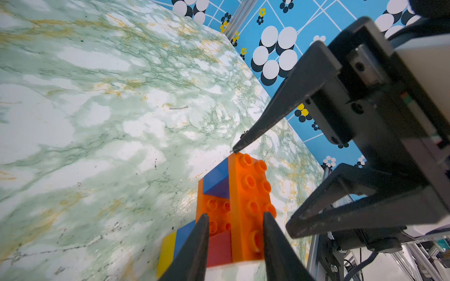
### If you scanned the image starting at its right edge, which would you reach last, the yellow brick seen at (x=167, y=244) or the orange brick seen at (x=250, y=187)?
the yellow brick

### After swapping the positions of the orange brick seen at (x=250, y=187) and the yellow brick seen at (x=167, y=244) in an editor, which side of the yellow brick seen at (x=167, y=244) is the orange brick seen at (x=250, y=187) on, left or right?
left

